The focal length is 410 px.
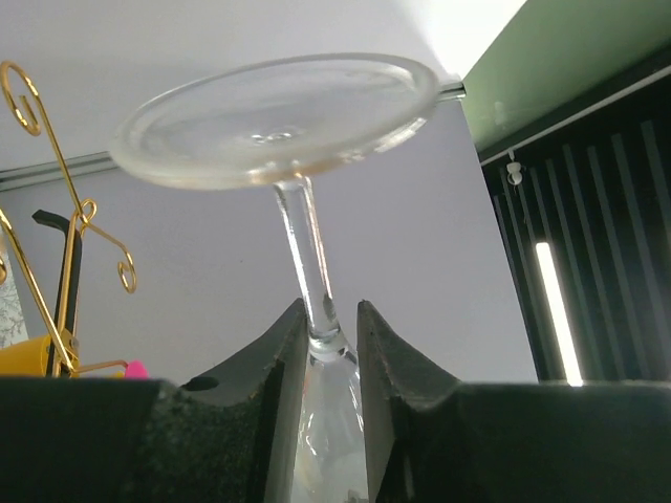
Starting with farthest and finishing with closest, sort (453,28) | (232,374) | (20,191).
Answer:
1. (20,191)
2. (453,28)
3. (232,374)

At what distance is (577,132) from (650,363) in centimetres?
122.0

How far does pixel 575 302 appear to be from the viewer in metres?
2.416

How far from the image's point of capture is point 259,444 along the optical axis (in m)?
0.060

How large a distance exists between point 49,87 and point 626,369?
2675 mm

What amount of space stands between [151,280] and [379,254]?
0.458 metres

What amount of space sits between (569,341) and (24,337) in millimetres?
2757

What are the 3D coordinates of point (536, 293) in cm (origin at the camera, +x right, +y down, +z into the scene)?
(133.2, 24.8, 272.4)

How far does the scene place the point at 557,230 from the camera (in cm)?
239.0

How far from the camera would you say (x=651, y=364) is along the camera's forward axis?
2.015m

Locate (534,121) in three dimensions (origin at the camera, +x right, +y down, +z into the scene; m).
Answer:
(1.031, -0.716, 2.126)

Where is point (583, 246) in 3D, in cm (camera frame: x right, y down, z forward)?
(135.9, -5.7, 223.8)

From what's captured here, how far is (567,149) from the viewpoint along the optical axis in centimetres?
214.8

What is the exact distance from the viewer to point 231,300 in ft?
2.672

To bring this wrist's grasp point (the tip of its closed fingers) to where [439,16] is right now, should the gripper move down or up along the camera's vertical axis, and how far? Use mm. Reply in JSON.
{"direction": "up", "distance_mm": 376}

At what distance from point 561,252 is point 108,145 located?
7.929 feet

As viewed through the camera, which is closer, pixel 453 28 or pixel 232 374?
pixel 232 374

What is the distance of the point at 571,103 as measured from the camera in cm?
188.1

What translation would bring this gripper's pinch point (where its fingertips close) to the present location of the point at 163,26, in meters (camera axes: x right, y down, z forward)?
(-0.196, -0.282, 0.311)

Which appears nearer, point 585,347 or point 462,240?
point 462,240

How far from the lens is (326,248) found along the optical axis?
2.779 ft

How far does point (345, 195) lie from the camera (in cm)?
85.9

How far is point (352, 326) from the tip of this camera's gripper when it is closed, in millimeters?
705

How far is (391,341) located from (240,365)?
0.123 feet

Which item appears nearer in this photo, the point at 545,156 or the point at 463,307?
the point at 463,307

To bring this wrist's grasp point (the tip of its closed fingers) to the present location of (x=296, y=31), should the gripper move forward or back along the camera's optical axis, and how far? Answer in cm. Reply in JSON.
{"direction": "forward", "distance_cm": 39.1}

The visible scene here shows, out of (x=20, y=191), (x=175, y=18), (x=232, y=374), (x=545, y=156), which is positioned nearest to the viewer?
(x=232, y=374)
